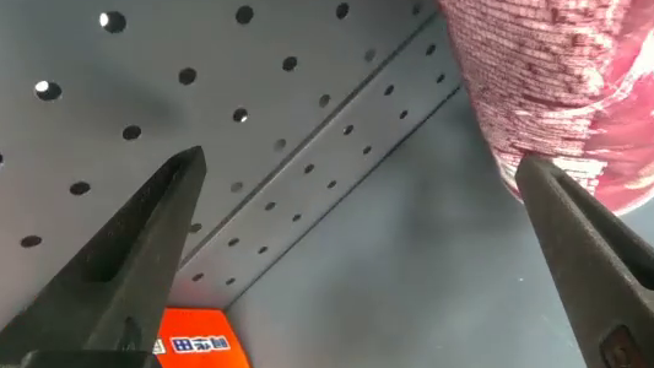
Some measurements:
Of the pair the spot at [180, 283] and the spot at [183, 77], the one farther out is the spot at [180, 283].
Of the pair the spot at [378, 367] and the spot at [232, 72], the one farther out is the spot at [378, 367].
Of the pair the spot at [438, 364] and the spot at [568, 206], the one farther out is the spot at [438, 364].
